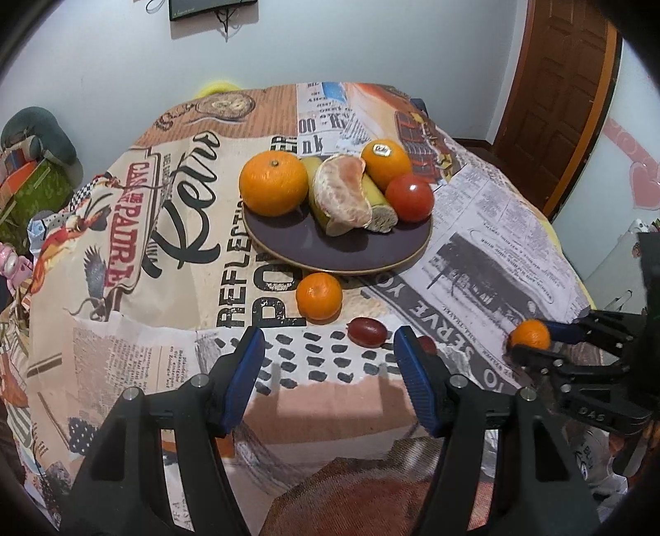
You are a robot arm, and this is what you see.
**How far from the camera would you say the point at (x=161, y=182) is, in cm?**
~29.2 centimeters.

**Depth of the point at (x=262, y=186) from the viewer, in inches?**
~8.2 inches.

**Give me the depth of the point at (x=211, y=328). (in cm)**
~17.8 centimeters.

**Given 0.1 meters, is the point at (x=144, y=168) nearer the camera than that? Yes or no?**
No.

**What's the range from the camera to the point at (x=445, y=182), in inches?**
~12.6 inches.

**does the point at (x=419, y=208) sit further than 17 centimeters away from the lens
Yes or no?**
Yes.

